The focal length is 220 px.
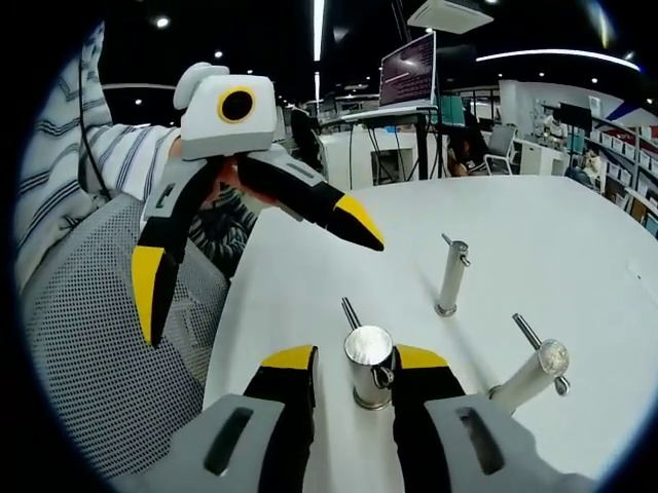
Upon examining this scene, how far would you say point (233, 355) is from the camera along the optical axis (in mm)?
148

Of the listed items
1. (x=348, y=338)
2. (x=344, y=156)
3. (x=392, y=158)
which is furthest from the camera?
(x=392, y=158)

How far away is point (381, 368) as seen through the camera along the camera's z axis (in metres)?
0.07

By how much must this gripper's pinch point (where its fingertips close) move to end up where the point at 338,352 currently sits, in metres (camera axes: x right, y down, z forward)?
(-0.007, 0.012, 0.020)

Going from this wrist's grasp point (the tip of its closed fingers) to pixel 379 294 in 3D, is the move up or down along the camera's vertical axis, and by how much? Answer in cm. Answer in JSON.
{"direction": "up", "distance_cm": 2.3}

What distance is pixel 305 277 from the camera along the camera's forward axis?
0.22m

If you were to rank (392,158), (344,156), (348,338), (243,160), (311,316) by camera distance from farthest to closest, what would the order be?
1. (392,158)
2. (344,156)
3. (311,316)
4. (243,160)
5. (348,338)

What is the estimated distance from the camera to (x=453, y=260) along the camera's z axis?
0.13 metres

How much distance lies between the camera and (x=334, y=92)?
170.35 inches

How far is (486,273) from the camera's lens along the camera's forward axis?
7.37 inches

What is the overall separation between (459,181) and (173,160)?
525 mm

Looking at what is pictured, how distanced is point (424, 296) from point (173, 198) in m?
0.20

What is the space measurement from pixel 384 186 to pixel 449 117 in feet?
4.86

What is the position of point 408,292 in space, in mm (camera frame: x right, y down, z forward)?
(59, 37, 187)

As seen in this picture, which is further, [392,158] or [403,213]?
[392,158]

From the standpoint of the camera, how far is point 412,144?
1707mm

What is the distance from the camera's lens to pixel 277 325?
0.572 ft

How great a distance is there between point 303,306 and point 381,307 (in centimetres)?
6.9

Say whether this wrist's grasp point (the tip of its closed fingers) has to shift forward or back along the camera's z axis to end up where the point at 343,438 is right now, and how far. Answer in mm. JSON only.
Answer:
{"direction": "back", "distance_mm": 34}

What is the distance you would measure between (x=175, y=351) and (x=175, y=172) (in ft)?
0.50

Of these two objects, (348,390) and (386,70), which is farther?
(386,70)

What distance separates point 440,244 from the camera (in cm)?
24.1

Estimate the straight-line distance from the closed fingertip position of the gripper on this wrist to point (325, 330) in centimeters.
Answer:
4.3

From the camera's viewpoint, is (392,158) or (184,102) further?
(392,158)

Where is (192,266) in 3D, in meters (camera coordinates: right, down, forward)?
(-0.170, 0.017, 0.204)

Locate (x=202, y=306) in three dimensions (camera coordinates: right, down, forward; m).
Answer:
(-0.150, 0.059, 0.192)

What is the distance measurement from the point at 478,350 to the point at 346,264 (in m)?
0.16
